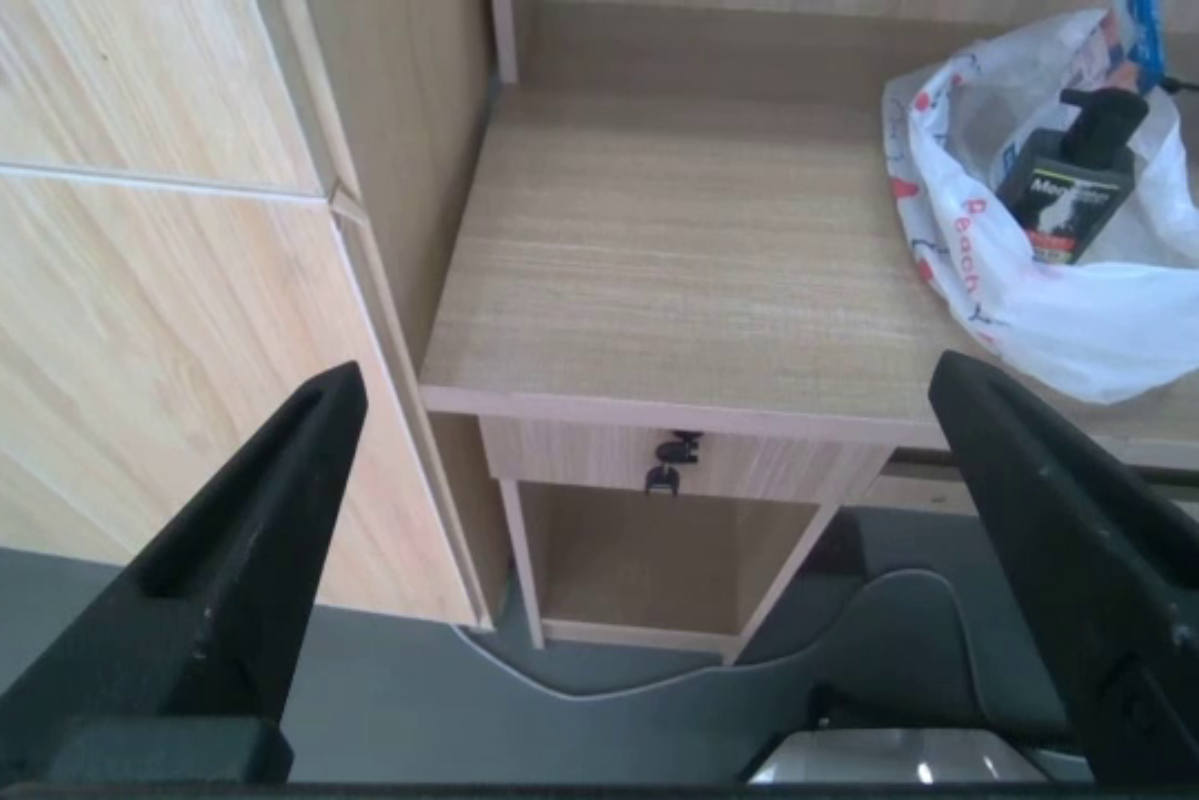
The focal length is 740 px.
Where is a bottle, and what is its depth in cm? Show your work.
Pixel: (1069, 185)
Endpoints: (1032, 136), (1122, 201)
Apparent size = √((1122 − 1032)² + (201 − 136)²) = 111 px
Actual size ≈ 6.6 cm
Depth = focal length × actual size / apparent size = 740 × 6.6 / 111 = 44.0 cm
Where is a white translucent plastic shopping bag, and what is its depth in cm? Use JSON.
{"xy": [1097, 323], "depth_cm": 41.2}
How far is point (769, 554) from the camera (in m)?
0.816
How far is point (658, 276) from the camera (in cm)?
51.1
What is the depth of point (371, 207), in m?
0.427
